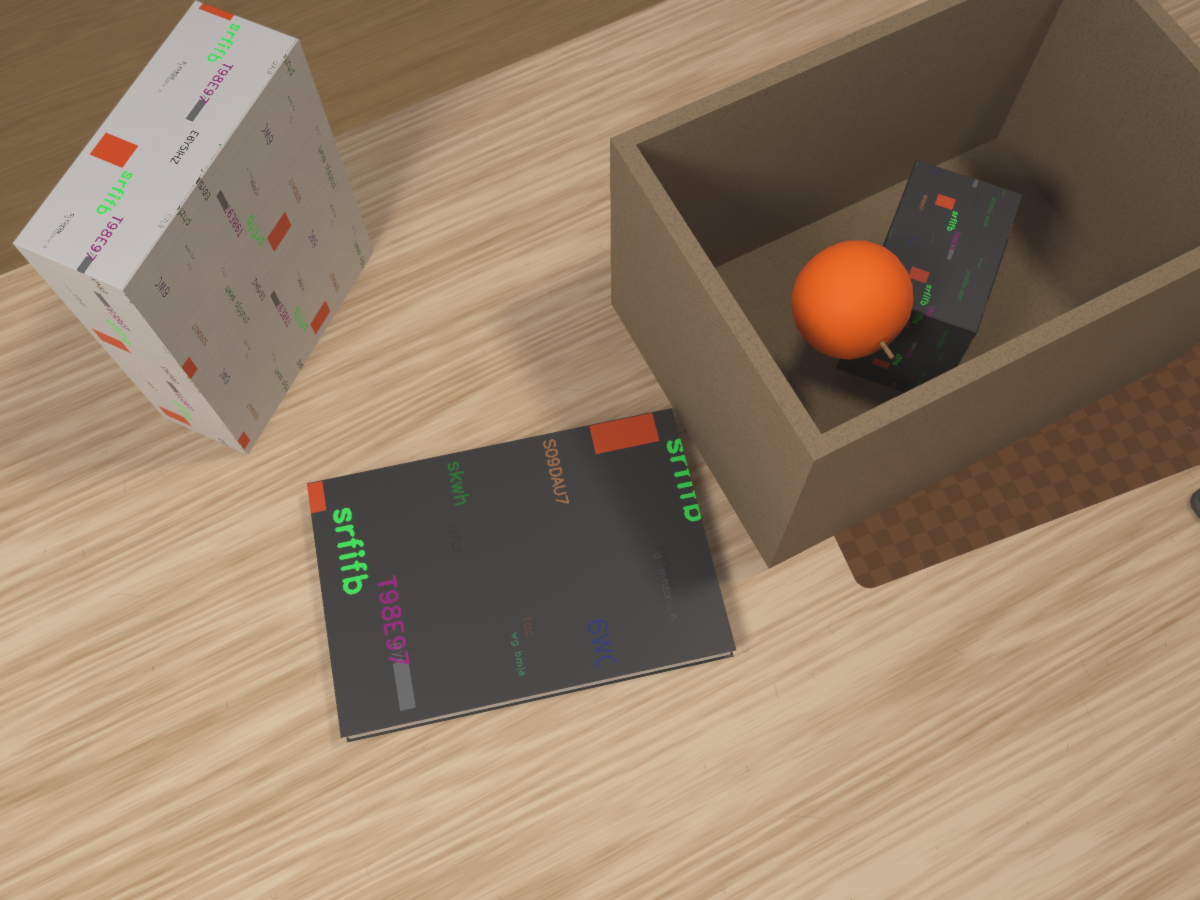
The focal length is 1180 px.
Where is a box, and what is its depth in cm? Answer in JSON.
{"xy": [207, 226], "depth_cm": 58.2}
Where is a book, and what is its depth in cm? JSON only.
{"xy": [514, 574], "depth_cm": 67.5}
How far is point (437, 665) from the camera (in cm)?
65.6
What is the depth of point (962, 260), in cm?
65.8
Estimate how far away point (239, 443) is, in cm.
70.6
